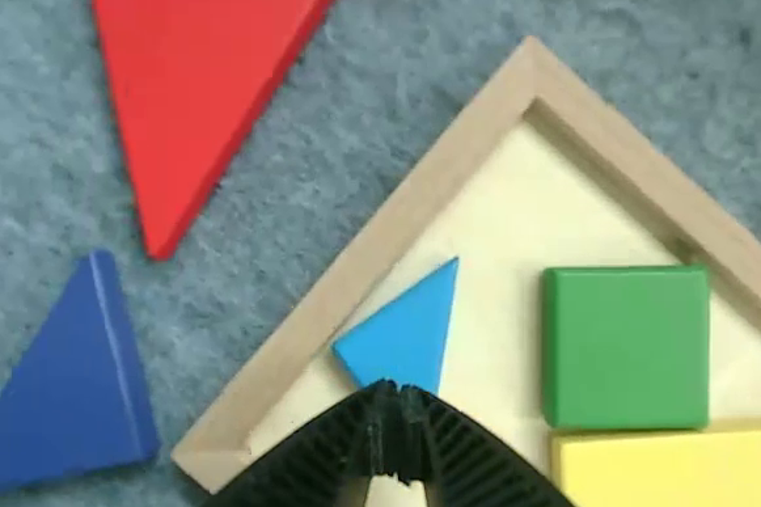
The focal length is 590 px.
**For someone facing the lens head-on, which arm, right or left, would have to reach across their body to touch the red triangle near column 199, row 47?
[A] right
[B] left**
B

**Which direction, right or left from the camera's perspective, does the green square near column 624, row 329 travel if someone pushes it directly toward the small light-blue triangle near column 397, row 345?
[A] right
[B] left**
B

**Which side of the small light-blue triangle near column 397, row 345, right or left in the image, would need padding to protect it from a sideways knock against the green square near column 624, row 329?
[A] left
[B] right**
B

**If a waterline drawn on the image rose steadily from its bottom edge, which of the small light-blue triangle near column 397, row 345 or the red triangle near column 199, row 47 would it reach last?
[A] the small light-blue triangle
[B] the red triangle**
B

